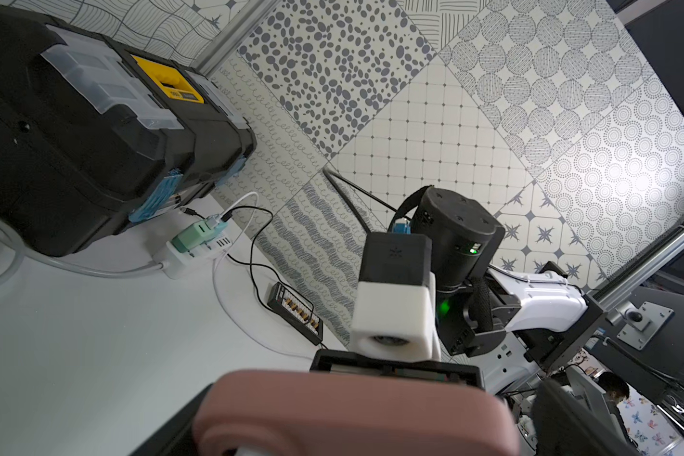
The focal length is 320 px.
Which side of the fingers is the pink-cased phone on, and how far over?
1.6 centimetres left
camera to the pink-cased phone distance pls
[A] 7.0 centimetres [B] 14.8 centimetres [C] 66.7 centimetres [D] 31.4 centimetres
[A]
